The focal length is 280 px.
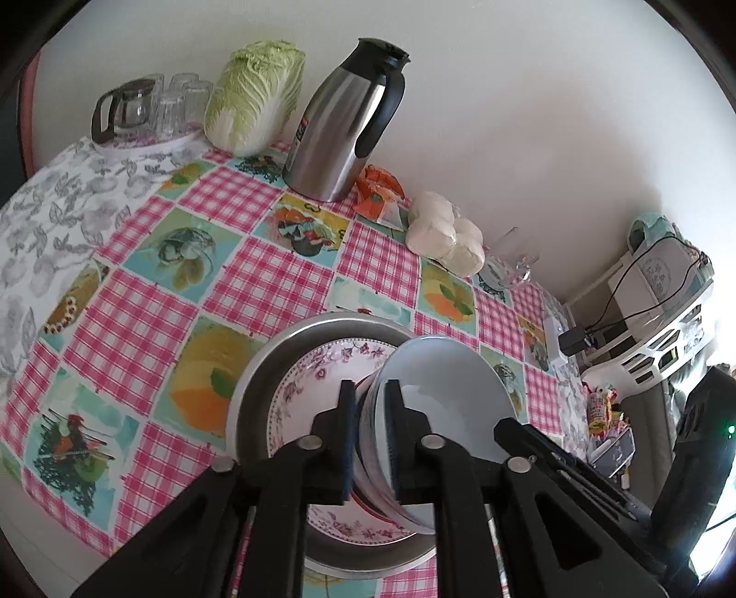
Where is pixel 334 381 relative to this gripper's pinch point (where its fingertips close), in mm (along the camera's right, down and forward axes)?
(-29, 23, 115)

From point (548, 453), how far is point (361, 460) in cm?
10.4

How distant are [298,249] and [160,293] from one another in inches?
7.21

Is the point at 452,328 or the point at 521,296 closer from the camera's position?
the point at 452,328

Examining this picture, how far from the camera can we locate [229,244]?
310mm

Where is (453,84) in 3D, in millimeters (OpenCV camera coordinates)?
(164, -439, 383)

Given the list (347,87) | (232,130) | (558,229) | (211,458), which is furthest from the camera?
(558,229)

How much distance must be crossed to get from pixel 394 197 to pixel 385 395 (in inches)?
16.78

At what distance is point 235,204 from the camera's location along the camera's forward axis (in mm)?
340

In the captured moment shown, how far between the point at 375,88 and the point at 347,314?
1.003 feet

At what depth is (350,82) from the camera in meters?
0.283

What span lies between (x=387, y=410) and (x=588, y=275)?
873 mm

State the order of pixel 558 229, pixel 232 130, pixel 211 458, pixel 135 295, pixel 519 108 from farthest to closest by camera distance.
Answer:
pixel 558 229
pixel 519 108
pixel 232 130
pixel 135 295
pixel 211 458

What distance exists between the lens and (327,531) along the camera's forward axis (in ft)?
0.502

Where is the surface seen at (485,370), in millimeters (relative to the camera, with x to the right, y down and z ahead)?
(79, 36, 175)

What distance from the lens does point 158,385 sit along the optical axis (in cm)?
19.8

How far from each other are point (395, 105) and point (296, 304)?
10.62 inches

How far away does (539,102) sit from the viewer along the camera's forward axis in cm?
36.3

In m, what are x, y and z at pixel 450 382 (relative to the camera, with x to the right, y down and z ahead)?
(0.053, 0.042, 0.171)

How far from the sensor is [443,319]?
0.410 m

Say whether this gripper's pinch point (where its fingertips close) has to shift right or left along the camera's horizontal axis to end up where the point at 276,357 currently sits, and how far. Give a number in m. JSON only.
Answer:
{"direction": "left", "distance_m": 0.069}

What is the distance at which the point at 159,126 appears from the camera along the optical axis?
304mm

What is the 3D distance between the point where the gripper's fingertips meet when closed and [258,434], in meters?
0.097

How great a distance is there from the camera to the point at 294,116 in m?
0.459

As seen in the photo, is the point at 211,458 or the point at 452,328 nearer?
the point at 211,458

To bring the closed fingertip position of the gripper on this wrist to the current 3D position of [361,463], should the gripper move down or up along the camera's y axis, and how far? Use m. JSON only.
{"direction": "down", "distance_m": 0.034}

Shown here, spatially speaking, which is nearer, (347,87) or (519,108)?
(347,87)
